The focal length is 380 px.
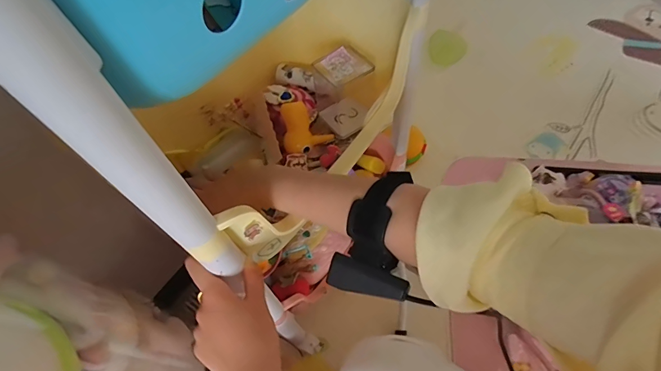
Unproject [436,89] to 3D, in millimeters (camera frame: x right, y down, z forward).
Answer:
(320, -291, 1149)

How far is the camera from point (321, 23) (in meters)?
0.575

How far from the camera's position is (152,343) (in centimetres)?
40.9

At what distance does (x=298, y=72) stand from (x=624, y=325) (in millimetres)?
517

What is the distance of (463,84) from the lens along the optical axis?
1140 millimetres

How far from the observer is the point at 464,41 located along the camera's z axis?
3.741 ft

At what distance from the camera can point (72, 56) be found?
15.4cm

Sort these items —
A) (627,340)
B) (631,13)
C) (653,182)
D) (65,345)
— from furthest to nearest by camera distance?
1. (631,13)
2. (653,182)
3. (65,345)
4. (627,340)

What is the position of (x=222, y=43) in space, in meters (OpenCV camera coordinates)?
(-0.066, -0.087, 0.231)

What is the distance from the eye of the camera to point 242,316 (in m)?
0.329

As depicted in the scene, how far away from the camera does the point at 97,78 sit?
6.63 inches

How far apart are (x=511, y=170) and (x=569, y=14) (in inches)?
47.67

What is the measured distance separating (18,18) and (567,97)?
1.217 metres

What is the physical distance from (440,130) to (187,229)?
1.017 m

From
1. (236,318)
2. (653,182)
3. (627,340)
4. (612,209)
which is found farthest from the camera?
(653,182)

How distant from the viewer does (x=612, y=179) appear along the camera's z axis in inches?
23.64

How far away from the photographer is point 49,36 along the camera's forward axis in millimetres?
143

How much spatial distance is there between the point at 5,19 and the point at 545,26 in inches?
55.72

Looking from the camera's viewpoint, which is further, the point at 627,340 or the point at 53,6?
the point at 627,340

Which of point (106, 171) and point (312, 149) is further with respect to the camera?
point (312, 149)

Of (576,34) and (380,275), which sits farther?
(576,34)

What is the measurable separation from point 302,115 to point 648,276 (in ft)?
1.420

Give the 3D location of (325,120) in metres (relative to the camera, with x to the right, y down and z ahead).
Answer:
(-0.008, -0.098, 0.572)
